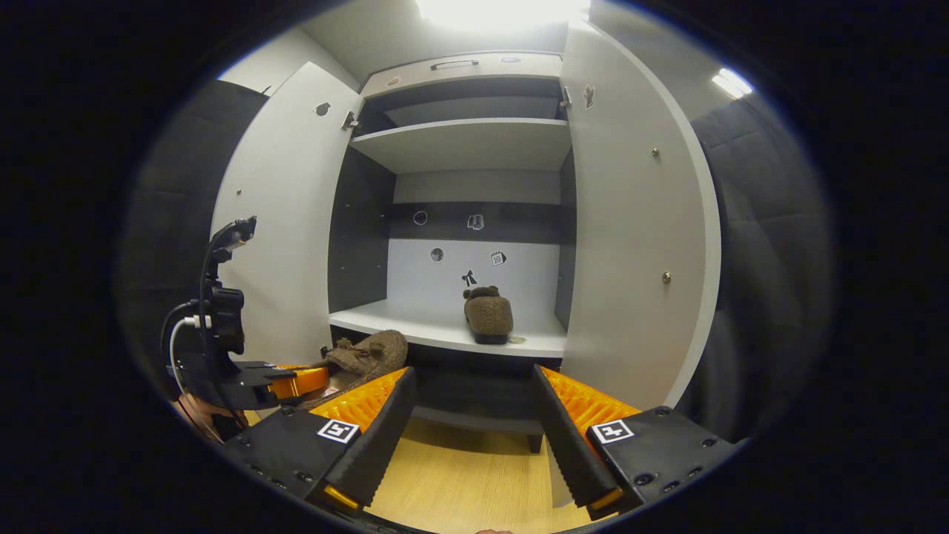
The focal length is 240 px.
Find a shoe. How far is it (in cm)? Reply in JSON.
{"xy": [489, 317], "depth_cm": 39.4}
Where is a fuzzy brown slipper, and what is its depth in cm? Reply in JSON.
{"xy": [371, 358], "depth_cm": 28.3}
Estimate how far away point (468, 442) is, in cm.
42.6
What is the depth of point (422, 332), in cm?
42.8
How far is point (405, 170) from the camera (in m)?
0.67
